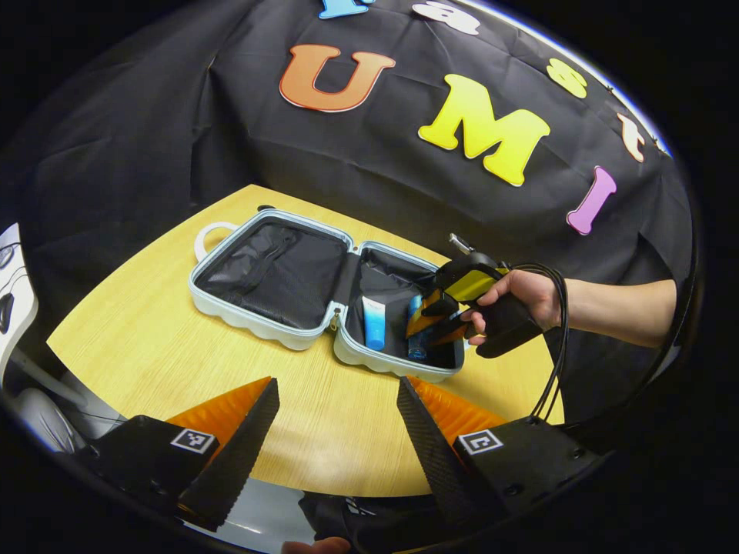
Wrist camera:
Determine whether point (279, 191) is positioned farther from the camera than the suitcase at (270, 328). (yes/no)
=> Yes.
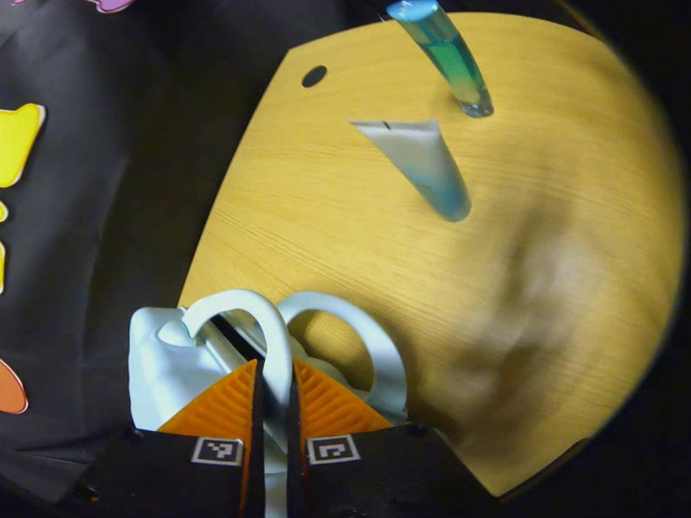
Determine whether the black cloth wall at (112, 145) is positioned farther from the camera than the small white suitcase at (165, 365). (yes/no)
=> Yes.
